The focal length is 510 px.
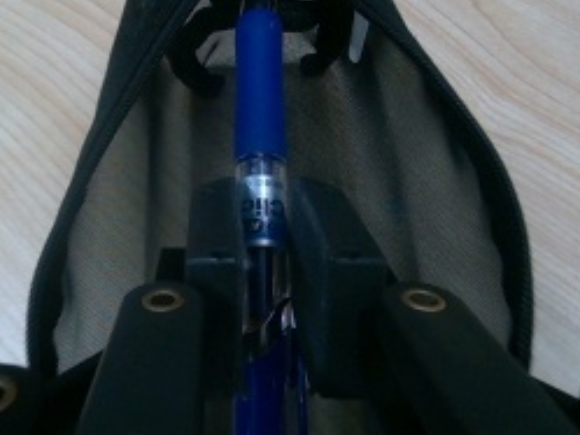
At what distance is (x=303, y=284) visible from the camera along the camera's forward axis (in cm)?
9.0

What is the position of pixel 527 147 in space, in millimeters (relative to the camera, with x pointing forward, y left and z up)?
(186, -80, 24)

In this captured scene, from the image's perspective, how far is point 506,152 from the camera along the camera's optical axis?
7.31 inches

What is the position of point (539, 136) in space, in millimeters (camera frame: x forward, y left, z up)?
(188, -85, 28)

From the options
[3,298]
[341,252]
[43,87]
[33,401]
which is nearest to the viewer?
[33,401]

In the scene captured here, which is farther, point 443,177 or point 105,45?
point 105,45

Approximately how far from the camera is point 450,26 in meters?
0.202

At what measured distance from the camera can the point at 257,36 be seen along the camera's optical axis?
134 mm

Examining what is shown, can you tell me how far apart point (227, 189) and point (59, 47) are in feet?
0.458

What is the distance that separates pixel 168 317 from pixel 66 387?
0.053 ft

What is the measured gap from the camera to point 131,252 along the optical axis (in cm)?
16.9

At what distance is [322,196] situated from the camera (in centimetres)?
10.1

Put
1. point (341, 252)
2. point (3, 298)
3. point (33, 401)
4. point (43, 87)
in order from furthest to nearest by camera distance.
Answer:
1. point (43, 87)
2. point (3, 298)
3. point (341, 252)
4. point (33, 401)

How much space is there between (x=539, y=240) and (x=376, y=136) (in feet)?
0.202

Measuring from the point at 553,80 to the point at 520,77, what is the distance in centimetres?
1.1

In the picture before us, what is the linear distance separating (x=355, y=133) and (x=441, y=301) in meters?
0.115

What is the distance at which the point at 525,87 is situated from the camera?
19.4 centimetres

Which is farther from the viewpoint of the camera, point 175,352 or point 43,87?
point 43,87

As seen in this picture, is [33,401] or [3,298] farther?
[3,298]

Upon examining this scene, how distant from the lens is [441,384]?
0.060 meters

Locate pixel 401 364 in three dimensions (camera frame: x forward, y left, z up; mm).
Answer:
(68, -14, -19)

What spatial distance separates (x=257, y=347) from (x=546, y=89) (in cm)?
15.5

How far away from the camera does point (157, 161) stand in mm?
178
